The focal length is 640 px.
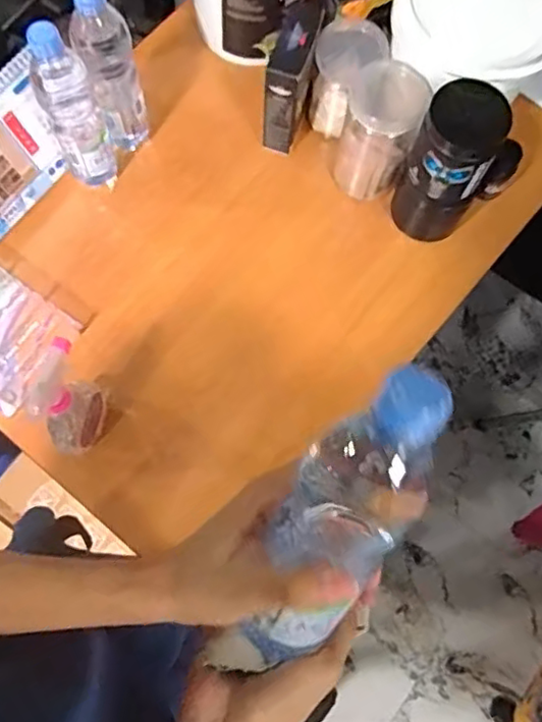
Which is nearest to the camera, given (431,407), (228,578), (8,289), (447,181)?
(431,407)

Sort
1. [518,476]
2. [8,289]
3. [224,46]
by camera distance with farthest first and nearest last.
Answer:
1. [518,476]
2. [224,46]
3. [8,289]

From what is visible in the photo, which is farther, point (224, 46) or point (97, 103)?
point (224, 46)

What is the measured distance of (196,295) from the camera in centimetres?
89.4

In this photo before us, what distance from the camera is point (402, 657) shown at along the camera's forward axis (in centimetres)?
153.0

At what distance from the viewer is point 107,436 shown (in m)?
0.824

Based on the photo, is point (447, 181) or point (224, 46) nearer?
point (447, 181)

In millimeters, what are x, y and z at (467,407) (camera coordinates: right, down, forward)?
(540, 133, 1754)

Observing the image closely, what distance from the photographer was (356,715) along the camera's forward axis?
58.70 inches

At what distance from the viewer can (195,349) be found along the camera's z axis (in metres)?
0.876

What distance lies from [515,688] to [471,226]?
117.9cm

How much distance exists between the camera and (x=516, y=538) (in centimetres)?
162.0

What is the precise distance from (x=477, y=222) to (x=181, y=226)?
0.425 metres

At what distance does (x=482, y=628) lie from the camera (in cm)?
156.5

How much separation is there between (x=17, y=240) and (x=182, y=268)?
0.231 m

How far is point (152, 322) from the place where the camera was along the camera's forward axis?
87.9 cm

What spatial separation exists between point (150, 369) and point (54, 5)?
54.1 centimetres

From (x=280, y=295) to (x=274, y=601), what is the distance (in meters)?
0.608

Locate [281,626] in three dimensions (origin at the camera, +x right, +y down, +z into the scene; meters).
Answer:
(0.007, 0.160, 0.373)

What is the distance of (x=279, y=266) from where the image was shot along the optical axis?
2.998 feet

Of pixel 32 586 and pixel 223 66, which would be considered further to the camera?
pixel 223 66

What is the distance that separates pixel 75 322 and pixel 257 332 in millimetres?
244

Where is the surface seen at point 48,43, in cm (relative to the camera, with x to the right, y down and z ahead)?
(-23.6, -33.4, 70.8)
